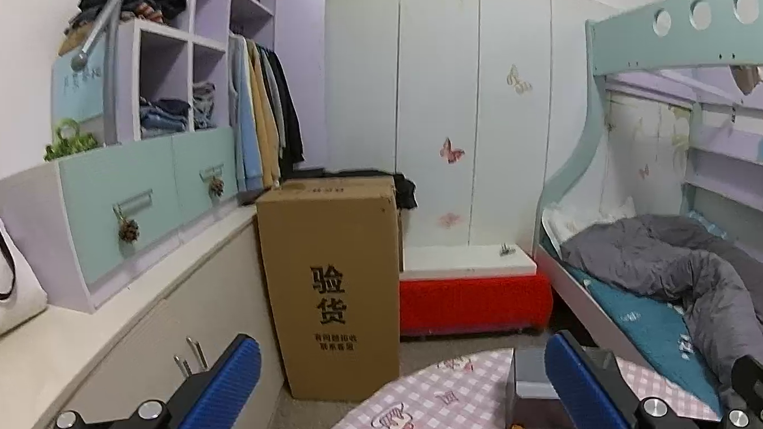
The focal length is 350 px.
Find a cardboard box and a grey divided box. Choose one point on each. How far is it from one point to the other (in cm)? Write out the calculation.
Cardboard box: pixel (326, 233), depth ≈ 105.3 cm
Grey divided box: pixel (534, 404), depth ≈ 34.4 cm
Offset across the image ≈ 43.3 cm
Depth offset = 105.3 − 34.4 = 70.9 cm
Distance = √(offset across the image² + depth offset²) = √(43.3² + 70.9²) = 83.1 cm
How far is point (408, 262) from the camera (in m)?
1.644
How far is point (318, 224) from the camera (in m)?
1.042
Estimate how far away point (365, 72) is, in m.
1.548
